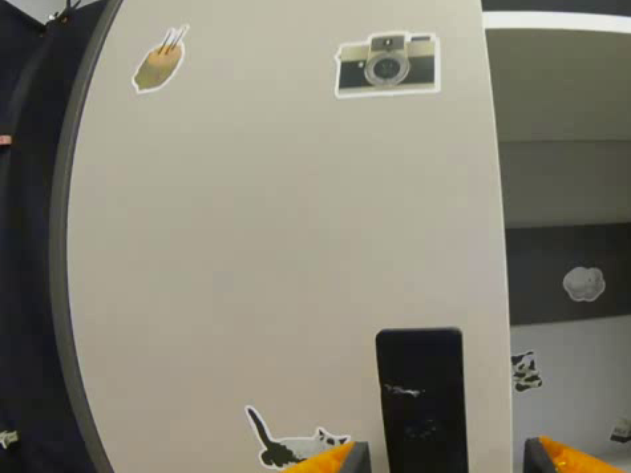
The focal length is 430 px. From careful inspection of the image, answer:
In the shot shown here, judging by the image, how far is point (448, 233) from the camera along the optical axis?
0.579 feet

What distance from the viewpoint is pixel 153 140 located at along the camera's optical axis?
0.231 m

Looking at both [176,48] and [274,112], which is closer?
[274,112]

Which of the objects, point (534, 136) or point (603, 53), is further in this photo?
point (534, 136)

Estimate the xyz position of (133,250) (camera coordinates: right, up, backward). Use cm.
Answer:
(-10.5, -0.8, -22.8)

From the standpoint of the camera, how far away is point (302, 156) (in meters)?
0.201

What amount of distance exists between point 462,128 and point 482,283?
0.263 ft

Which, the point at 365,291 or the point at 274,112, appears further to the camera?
the point at 274,112

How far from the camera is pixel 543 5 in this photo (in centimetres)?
38.0

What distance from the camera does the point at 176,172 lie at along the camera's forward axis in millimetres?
223

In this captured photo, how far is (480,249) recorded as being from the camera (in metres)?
0.171

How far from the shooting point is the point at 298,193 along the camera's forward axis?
0.200 m

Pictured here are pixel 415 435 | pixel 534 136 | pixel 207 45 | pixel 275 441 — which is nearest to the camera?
pixel 415 435

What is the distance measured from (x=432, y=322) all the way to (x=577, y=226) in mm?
343

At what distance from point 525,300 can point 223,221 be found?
0.365 metres

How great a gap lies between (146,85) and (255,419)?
0.736ft

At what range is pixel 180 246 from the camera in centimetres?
21.8

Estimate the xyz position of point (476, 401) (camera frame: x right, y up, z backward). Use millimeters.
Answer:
(68, -85, -167)

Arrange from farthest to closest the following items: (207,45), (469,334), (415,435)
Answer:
(207,45)
(469,334)
(415,435)

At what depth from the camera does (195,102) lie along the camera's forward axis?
0.224 metres

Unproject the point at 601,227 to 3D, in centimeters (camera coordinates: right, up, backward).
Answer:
(31.9, 1.3, -40.1)

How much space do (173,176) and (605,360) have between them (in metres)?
0.484

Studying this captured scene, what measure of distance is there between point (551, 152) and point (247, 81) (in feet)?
1.223
